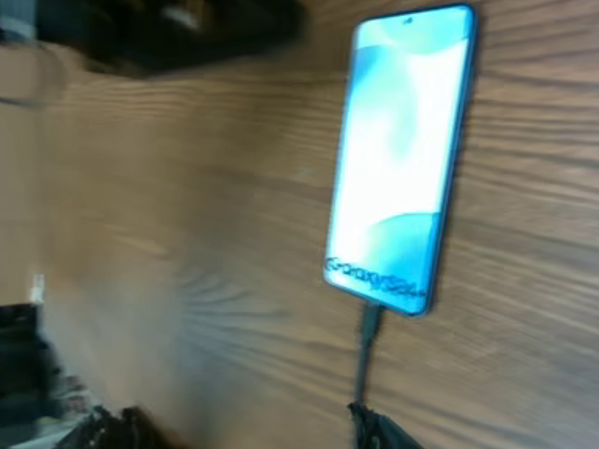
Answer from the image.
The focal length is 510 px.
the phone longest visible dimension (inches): 6.2
